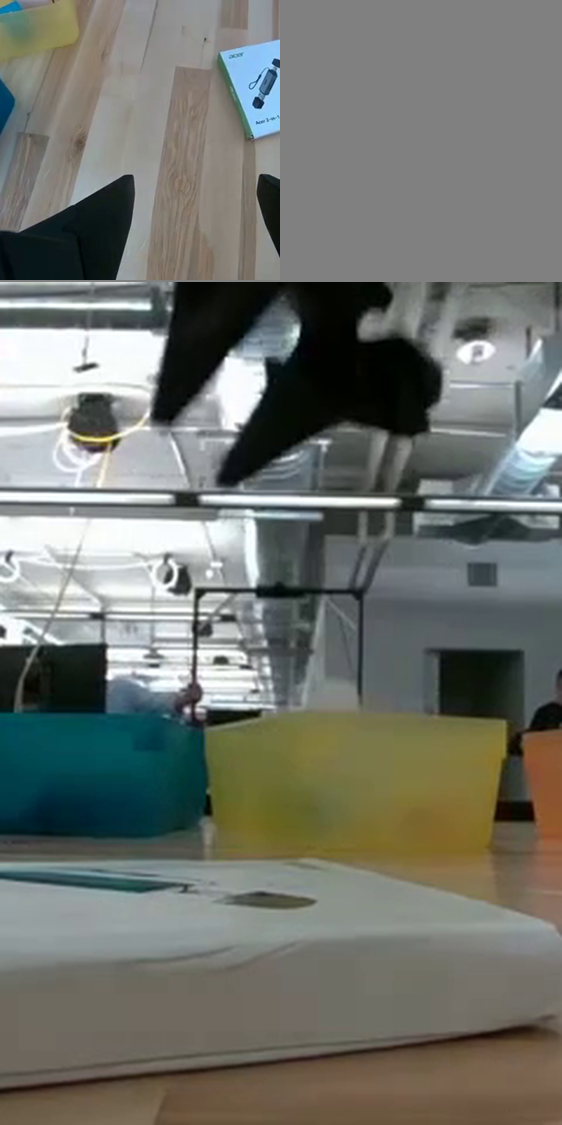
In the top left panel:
1. Would moving the gripper 9 cm in its pointing direction leave it still before the yellow bin at (11, 33)?
a: No b: Yes
b
2. Shift the hand to face the yellow bin at (11, 33): how much over and up or down?
a: left: 21 cm, up: 8 cm b: left: 21 cm, down: 8 cm c: right: 21 cm, up: 8 cm d: right: 21 cm, down: 8 cm
a
